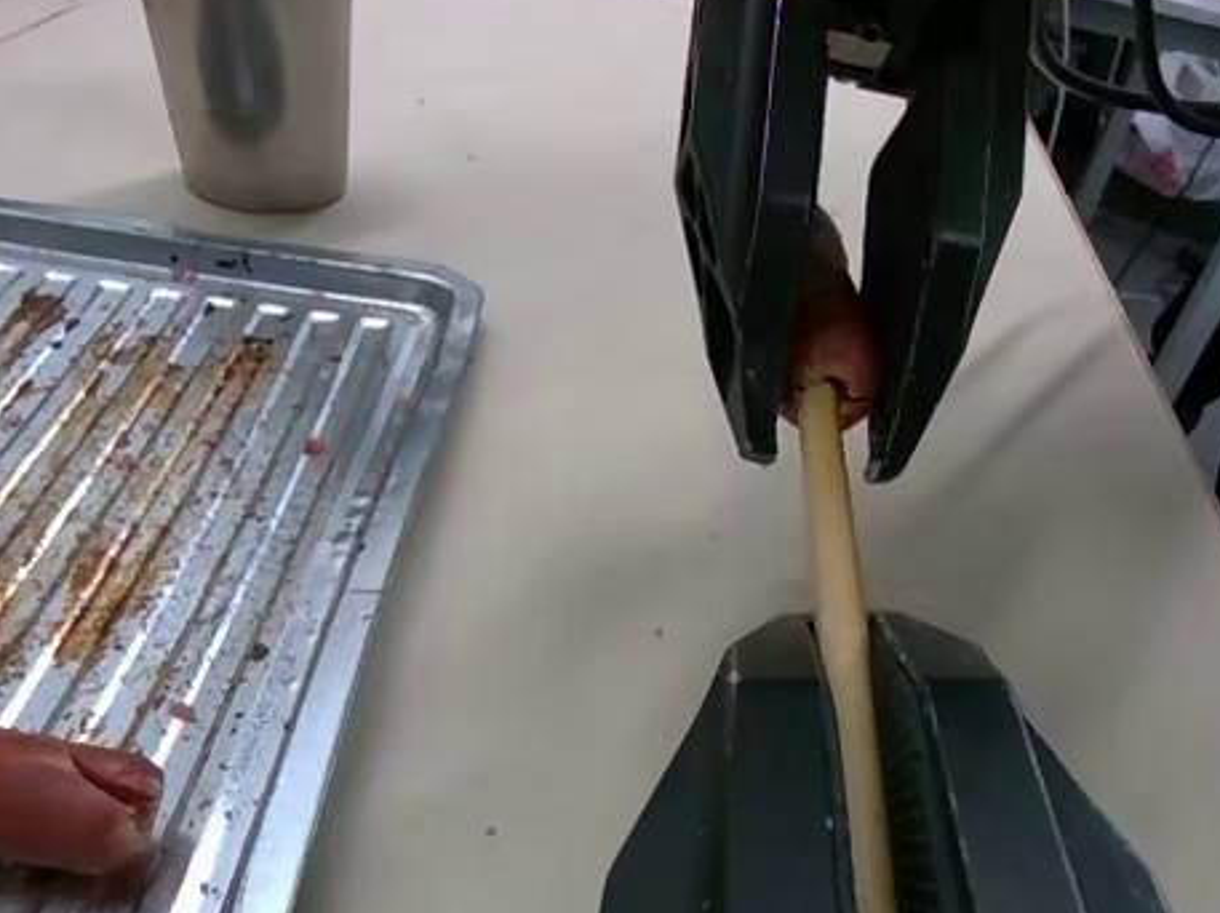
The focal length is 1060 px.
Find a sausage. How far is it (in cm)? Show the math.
Position in the image: (9, 794)
Endpoints: (8, 858), (39, 734)
Size in the image = √((39 − 8)² + (858 − 734)²) = 128 px
Real size ≈ 1.7 cm
Depth = focal length × real size / size in the image = 1060 × 1.7 / 128 = 14.1 cm
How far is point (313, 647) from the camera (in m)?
0.186
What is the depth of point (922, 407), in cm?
12.4
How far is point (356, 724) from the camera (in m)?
0.181
